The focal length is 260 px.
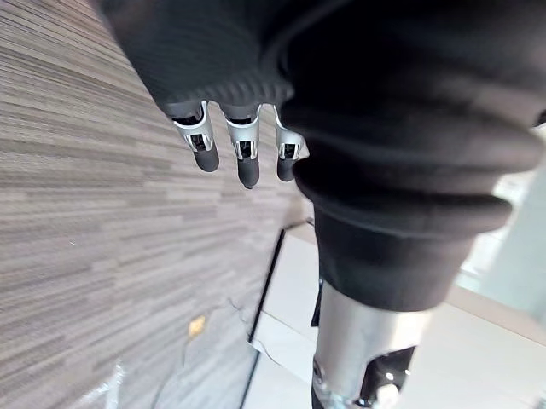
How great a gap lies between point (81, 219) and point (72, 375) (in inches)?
21.87

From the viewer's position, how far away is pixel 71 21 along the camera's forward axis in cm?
52.0

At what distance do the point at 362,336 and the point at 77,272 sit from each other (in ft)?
2.971

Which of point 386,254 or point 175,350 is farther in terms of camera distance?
point 175,350

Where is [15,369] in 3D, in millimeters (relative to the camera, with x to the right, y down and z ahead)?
(-711, 413, 660)

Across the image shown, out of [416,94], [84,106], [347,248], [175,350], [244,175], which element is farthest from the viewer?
[175,350]

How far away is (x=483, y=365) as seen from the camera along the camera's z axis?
1510 mm

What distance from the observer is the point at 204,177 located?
3.587ft

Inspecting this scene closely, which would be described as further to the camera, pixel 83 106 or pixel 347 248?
pixel 83 106

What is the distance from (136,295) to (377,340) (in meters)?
1.100

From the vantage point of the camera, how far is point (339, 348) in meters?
0.087

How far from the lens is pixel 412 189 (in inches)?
2.19

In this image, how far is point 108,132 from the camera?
0.674 meters

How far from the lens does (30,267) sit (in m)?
0.620

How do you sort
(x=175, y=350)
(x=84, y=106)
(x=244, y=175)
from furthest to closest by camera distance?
(x=175, y=350)
(x=84, y=106)
(x=244, y=175)

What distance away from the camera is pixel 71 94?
0.569 m

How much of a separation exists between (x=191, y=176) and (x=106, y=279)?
1.503ft

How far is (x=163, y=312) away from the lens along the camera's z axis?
116.0 cm

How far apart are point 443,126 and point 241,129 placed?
0.102 metres

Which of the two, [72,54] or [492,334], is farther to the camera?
[492,334]

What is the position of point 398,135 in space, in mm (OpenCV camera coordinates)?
(23, -15, 50)

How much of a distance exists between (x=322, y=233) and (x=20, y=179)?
744 mm

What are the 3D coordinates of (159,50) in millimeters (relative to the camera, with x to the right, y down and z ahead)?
(-32, -42, 65)
